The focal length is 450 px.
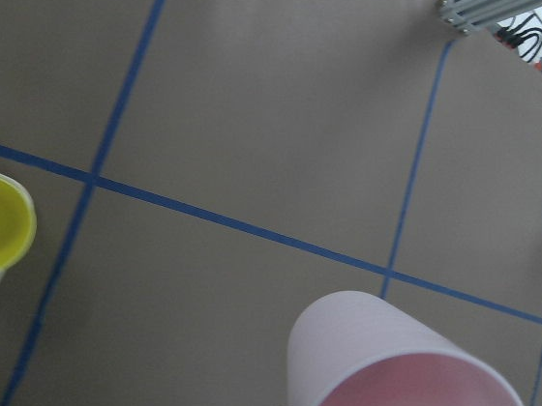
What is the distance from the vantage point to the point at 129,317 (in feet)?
1.491

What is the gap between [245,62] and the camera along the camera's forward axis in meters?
0.509

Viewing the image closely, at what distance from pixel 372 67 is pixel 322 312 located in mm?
465

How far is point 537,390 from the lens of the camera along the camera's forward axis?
0.781 m

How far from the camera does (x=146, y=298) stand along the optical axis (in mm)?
462

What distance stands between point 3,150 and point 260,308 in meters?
0.312

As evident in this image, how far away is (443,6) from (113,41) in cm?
46.6

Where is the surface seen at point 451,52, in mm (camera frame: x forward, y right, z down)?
(665, 266, -222)

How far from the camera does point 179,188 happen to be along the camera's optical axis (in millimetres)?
476

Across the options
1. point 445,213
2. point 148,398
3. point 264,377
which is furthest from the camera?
point 445,213

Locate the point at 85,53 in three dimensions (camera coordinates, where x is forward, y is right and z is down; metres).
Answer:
(0.430, -0.179, -0.145)

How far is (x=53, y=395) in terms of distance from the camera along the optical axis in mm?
423

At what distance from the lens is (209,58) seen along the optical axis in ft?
1.606

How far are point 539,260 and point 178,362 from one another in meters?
0.633

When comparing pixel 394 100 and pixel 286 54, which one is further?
pixel 394 100

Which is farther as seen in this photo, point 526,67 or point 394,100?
point 526,67

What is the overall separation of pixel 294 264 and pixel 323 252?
44mm

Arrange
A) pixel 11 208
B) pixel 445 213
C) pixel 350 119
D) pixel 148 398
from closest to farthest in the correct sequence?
1. pixel 11 208
2. pixel 148 398
3. pixel 350 119
4. pixel 445 213

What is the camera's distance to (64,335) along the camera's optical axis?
1.399 feet

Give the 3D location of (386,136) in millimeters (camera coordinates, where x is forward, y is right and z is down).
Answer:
(609, 156, -90)

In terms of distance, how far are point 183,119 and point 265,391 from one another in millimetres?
326

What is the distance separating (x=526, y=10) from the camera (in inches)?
23.05

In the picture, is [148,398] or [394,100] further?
[394,100]
